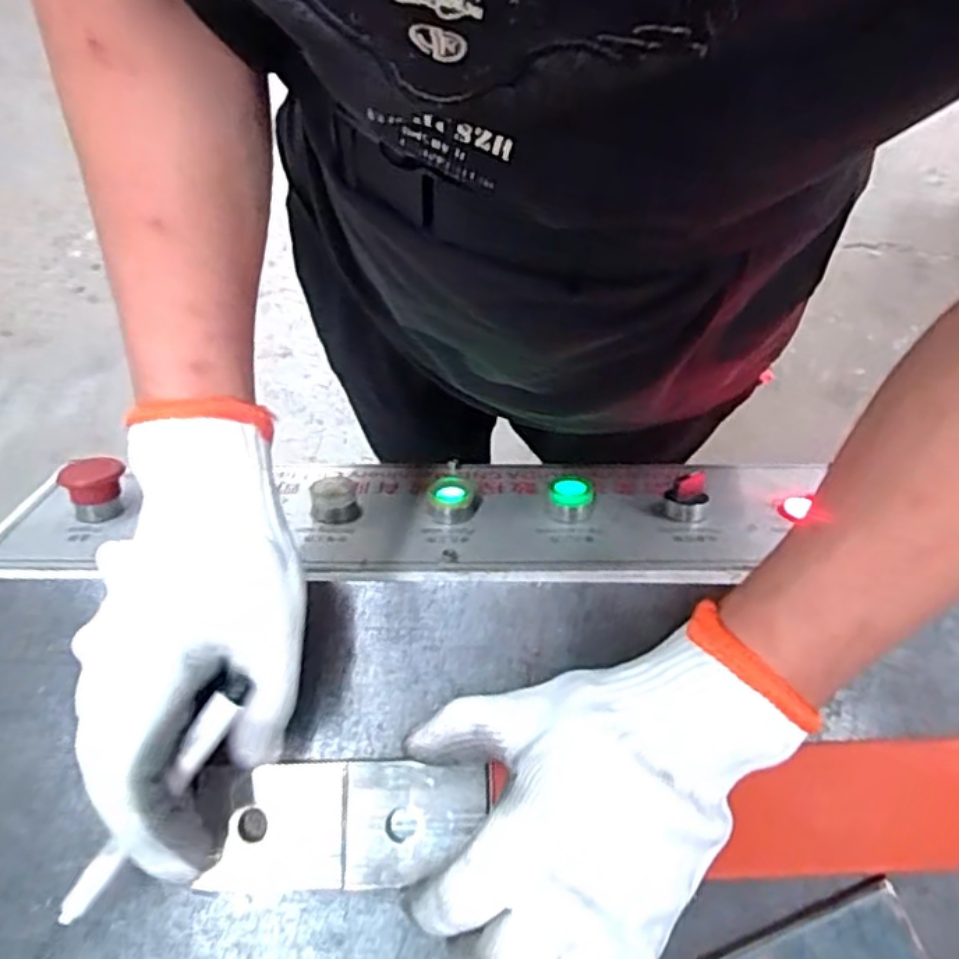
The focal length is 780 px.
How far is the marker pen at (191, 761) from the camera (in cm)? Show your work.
Edge pixels: (242, 676), (69, 925)
Physical size across the view ≈ 11.2 cm
Size in the image = √((242 - 69)² + (925 - 676)²) = 303 px
Distance = focal length · physical size / size in the image = 780 · 11.2 / 303 = 28.8 cm
